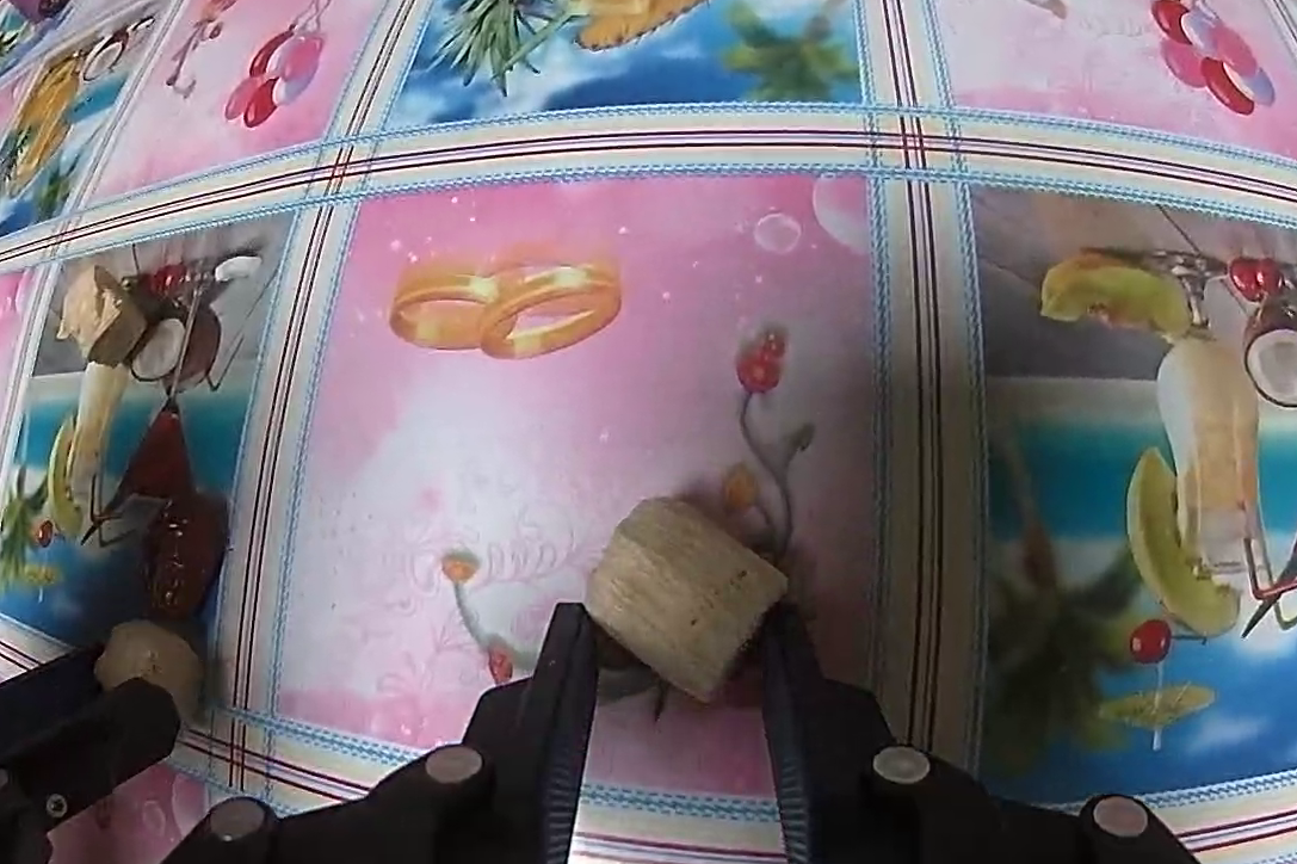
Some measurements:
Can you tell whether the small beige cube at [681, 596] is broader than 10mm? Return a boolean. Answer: true
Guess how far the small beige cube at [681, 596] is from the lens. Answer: 109mm
